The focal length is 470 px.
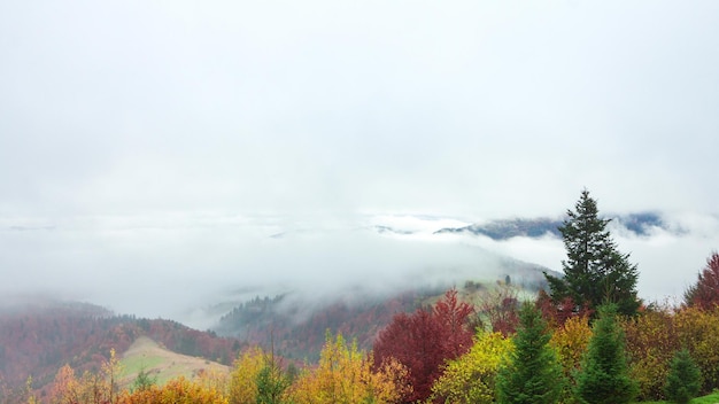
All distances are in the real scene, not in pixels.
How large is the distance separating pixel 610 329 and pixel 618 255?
70.5ft

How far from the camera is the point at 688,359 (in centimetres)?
3797

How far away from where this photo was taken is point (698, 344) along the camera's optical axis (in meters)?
42.8

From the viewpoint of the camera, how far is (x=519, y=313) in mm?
34062

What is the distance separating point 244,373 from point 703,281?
236 ft

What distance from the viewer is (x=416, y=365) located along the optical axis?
2056 inches

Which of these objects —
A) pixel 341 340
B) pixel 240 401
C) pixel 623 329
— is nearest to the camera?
pixel 623 329

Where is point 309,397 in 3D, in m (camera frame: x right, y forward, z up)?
(-5.26, 49.94, -20.61)

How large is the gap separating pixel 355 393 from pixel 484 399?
12.7 meters

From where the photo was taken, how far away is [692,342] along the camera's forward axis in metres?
42.8

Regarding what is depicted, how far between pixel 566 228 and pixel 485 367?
26240 millimetres

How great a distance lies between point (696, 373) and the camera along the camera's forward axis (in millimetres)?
37625

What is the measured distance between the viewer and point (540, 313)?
3281 cm

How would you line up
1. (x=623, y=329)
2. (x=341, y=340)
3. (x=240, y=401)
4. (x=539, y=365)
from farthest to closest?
(x=240, y=401) > (x=341, y=340) > (x=623, y=329) > (x=539, y=365)

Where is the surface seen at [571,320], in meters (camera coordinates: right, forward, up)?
(19.95, 44.66, -11.19)

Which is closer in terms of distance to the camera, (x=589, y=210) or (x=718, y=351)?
(x=718, y=351)

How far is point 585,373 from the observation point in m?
35.2

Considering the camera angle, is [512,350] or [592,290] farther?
[592,290]

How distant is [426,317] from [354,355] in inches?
384

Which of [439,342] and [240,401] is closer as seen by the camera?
[439,342]

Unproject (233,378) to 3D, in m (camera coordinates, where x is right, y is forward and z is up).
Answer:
(-20.41, 77.00, -28.62)

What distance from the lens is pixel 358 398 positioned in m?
44.9

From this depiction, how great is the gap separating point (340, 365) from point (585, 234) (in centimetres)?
3262
